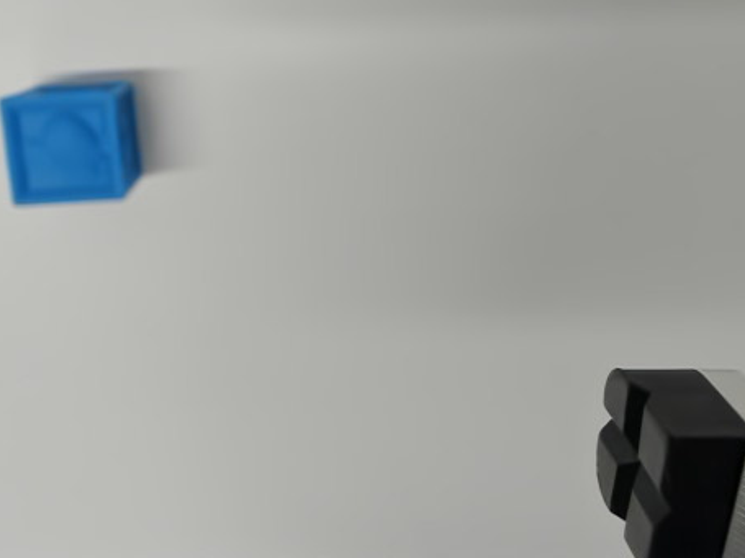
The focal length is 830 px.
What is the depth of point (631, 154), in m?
0.451
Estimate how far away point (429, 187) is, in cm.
45.5
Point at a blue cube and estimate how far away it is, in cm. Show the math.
Pixel: (72, 149)
Edge pixels: (8, 146), (137, 139)
Size in the image = sqrt((137 - 8)**2 + (146 - 139)**2) = 129 px
Actual size ~ 6.3 cm
Distance from the camera = focal length * actual size / size in the image = 830 * 6.3 / 129 = 40.5 cm
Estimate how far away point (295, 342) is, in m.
0.472
